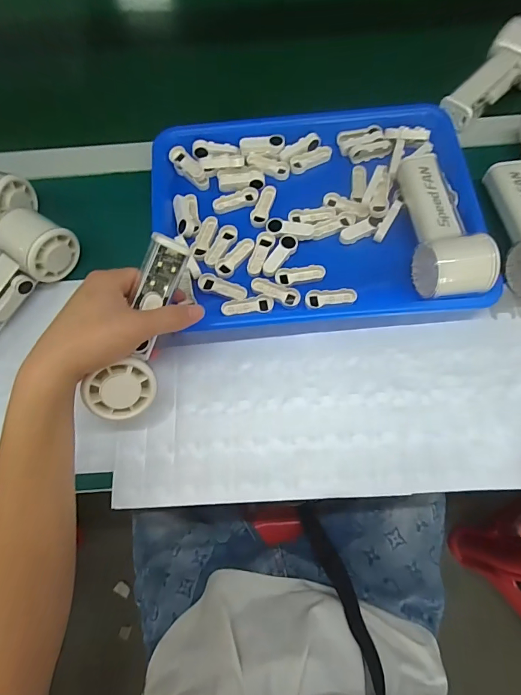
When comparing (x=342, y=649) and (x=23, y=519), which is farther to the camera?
(x=342, y=649)

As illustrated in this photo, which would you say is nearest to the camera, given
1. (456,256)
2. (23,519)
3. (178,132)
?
(23,519)

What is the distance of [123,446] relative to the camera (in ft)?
1.159

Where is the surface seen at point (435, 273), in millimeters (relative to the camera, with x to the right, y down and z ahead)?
(157, -66, 343)

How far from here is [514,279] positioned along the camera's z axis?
384mm

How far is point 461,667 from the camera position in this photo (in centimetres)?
100.3

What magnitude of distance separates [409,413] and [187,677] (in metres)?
0.375

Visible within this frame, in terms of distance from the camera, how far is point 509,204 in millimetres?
388

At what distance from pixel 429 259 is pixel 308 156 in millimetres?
187

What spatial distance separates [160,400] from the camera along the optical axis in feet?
1.193

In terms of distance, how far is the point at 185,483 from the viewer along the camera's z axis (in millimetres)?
344

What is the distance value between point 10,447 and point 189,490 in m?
0.150

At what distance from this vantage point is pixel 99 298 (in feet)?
0.930

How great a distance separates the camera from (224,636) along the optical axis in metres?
0.413

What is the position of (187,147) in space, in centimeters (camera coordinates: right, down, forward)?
(-8.2, -22.5, 42.9)

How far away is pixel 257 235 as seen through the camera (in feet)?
1.312

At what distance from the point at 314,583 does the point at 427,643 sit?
0.446ft

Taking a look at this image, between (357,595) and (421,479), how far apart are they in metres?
0.209

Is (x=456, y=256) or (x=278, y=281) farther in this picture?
(x=278, y=281)

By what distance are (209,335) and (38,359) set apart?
0.154 m

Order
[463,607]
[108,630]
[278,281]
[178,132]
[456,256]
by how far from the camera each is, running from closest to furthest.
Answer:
[456,256]
[278,281]
[178,132]
[108,630]
[463,607]

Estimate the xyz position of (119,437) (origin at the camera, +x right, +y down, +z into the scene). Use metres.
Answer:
(-0.131, 0.083, 0.355)

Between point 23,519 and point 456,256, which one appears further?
point 456,256
